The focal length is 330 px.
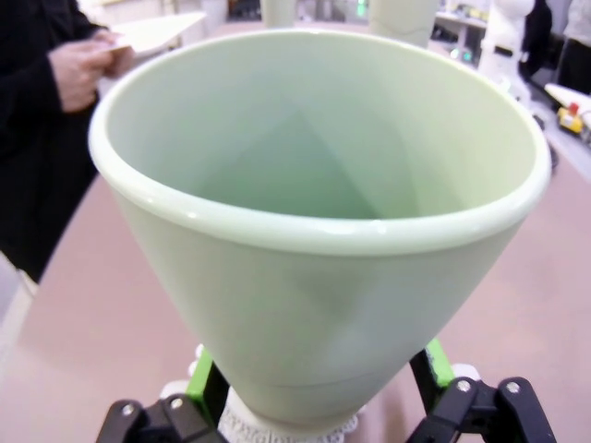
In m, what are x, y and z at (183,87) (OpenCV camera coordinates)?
(-0.029, -0.038, 0.082)

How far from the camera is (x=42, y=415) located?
0.419 feet

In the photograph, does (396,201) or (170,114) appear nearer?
(170,114)

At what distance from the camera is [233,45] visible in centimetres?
8.7

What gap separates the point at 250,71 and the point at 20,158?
461 mm

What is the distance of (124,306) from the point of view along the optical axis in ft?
0.625

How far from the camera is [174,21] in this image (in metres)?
1.033

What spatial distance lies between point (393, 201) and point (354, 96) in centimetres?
3.8

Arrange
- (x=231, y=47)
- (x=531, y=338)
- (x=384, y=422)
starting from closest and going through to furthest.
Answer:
(x=231, y=47)
(x=384, y=422)
(x=531, y=338)

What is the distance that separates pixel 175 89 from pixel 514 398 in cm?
12.5

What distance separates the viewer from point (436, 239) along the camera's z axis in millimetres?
39

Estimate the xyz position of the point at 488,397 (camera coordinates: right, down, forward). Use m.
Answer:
(0.059, 0.050, 0.077)

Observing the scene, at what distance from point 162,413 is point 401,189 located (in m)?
0.103

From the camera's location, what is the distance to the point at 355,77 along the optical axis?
0.097 meters

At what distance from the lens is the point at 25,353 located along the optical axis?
153mm

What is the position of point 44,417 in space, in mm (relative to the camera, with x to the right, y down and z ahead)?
(-136, 106, 127)

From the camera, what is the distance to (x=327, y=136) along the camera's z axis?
110 millimetres

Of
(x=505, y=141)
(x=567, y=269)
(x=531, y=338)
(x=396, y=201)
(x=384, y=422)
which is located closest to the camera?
(x=505, y=141)

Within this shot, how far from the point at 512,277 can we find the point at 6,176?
601 millimetres

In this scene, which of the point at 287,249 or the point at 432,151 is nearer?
the point at 287,249

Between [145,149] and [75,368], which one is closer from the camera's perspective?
[145,149]

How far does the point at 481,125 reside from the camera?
0.073m
